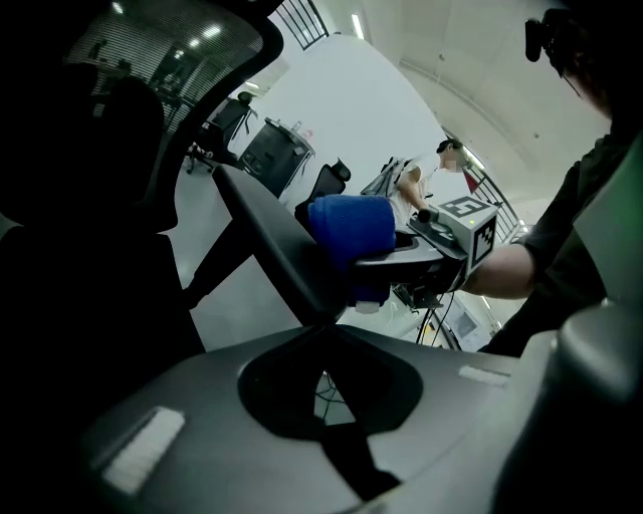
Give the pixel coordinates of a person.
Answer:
(417, 182)

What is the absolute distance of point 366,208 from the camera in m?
0.144

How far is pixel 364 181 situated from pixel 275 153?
111.3 cm

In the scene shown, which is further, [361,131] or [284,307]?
[361,131]

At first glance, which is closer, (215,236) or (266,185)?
(215,236)

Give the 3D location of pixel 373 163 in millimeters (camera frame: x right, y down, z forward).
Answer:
(634, -1129, 1721)

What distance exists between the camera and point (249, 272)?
3.972ft

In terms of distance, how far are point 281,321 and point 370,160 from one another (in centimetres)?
205.1

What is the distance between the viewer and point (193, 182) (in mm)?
1321

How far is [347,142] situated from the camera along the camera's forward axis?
1.745 meters

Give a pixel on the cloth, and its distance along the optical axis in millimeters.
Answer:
[352, 232], 143 millimeters

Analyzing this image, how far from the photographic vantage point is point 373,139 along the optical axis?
1.646 metres

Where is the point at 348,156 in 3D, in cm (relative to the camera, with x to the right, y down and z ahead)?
(32.3, -125.6, 178.6)

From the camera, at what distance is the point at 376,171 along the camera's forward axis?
1736mm

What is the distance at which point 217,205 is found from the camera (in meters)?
1.424

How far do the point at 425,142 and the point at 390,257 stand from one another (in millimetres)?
2258

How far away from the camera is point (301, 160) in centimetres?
160.3

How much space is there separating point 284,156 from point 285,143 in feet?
0.435

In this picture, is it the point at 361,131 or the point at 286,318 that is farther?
the point at 361,131
